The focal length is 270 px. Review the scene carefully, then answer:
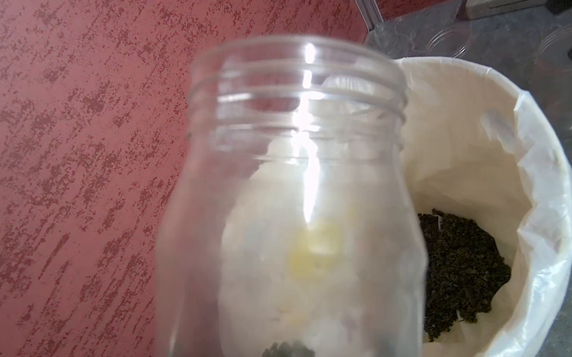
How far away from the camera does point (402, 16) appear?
76.2 centimetres

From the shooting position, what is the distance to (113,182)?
0.403 meters

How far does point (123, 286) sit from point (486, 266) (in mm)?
519

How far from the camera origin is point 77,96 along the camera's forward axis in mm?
369

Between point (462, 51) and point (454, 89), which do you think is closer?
point (454, 89)

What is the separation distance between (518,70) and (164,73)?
1.975 feet

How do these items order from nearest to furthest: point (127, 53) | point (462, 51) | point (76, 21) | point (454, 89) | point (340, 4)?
point (454, 89) → point (76, 21) → point (127, 53) → point (462, 51) → point (340, 4)

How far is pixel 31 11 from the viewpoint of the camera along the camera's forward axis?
1.099 feet

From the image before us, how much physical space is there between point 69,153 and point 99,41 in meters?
0.151

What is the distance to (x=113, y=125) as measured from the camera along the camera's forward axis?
39.9 centimetres

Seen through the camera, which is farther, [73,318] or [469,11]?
[469,11]

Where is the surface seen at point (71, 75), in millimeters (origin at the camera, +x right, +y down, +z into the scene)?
(-287, -127, 363)

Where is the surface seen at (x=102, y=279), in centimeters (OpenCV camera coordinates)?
(-28.6, 14.7, 40.2)

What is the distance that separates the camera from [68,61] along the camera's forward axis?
361 millimetres

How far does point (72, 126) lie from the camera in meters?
0.366

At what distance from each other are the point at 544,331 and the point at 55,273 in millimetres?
508

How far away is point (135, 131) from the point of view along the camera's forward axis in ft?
1.379
